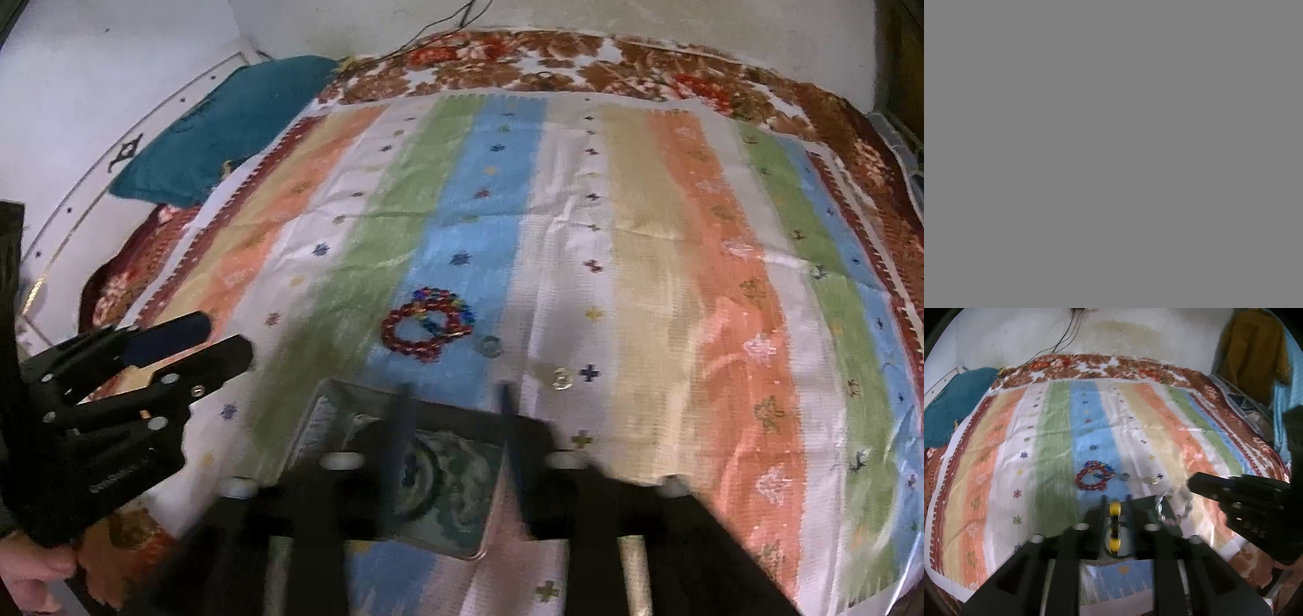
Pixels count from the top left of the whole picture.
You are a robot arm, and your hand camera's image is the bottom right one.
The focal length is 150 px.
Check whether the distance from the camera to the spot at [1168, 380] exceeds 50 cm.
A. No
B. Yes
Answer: B
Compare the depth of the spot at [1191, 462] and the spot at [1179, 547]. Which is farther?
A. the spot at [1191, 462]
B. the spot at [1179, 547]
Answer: A
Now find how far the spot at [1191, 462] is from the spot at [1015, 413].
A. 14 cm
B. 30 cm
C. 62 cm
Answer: C
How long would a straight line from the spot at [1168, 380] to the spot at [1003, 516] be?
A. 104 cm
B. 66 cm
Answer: A
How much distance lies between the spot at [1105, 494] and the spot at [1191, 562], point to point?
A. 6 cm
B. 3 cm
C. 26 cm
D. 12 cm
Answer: C
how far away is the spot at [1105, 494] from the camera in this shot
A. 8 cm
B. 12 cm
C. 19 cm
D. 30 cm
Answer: D
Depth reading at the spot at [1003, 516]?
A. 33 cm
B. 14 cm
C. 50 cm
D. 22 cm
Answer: D
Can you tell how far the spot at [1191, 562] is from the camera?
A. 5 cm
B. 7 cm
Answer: A
